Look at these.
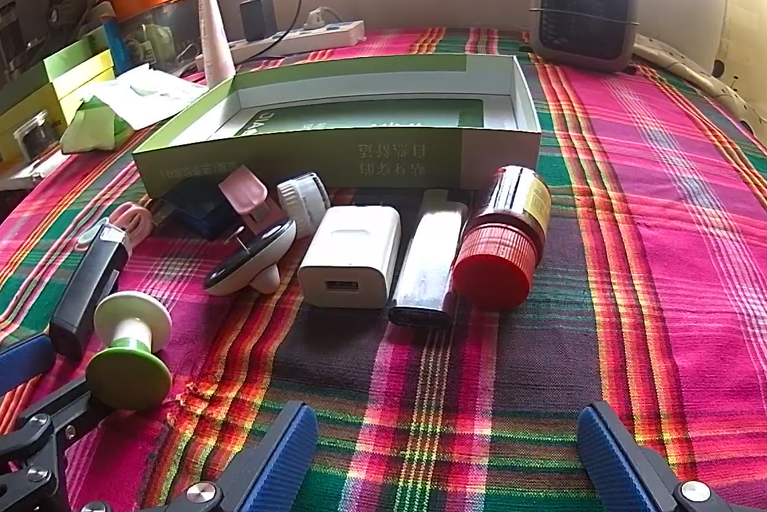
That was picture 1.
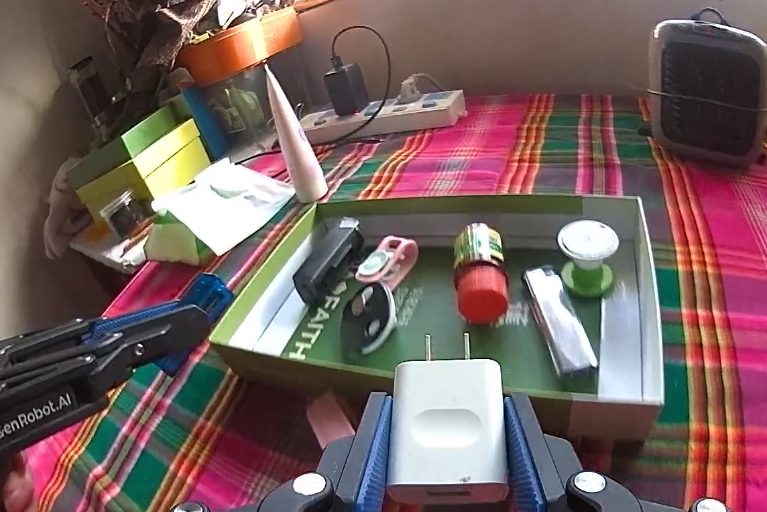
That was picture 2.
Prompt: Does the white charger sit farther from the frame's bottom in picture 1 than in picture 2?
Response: Yes

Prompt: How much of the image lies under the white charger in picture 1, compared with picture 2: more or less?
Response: More

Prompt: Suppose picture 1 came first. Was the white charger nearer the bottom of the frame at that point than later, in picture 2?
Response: No

